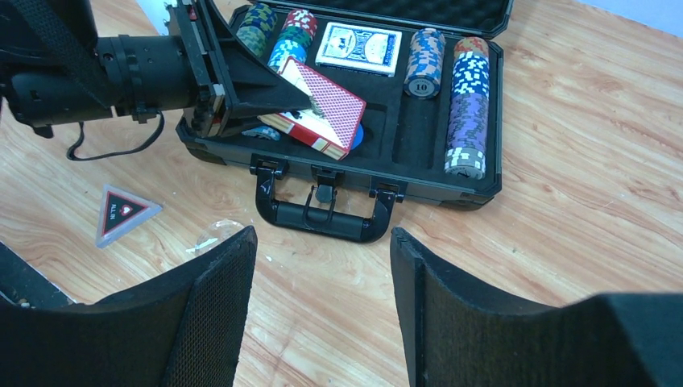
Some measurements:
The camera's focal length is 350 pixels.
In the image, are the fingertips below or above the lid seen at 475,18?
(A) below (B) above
(A)
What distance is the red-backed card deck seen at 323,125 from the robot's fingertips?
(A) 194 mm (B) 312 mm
(A)
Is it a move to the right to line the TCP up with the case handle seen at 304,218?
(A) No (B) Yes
(A)
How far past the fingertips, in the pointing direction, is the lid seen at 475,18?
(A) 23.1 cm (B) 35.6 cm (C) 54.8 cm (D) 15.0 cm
(B)
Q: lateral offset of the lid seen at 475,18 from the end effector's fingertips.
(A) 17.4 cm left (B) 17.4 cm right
(B)
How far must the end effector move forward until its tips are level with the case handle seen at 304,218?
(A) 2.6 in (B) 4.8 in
(B)
